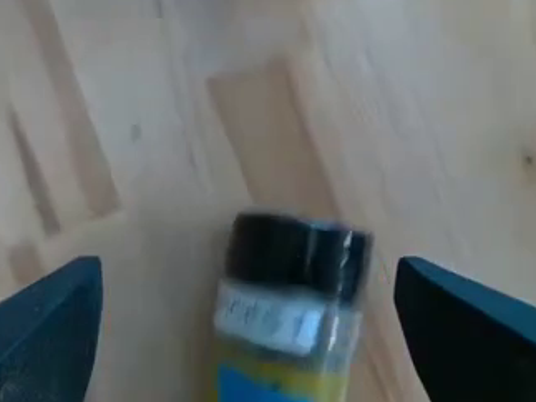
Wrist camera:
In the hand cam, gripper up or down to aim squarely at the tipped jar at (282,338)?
down

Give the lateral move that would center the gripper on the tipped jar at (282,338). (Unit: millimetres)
right by 12

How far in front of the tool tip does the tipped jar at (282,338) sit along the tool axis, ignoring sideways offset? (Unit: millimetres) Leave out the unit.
29

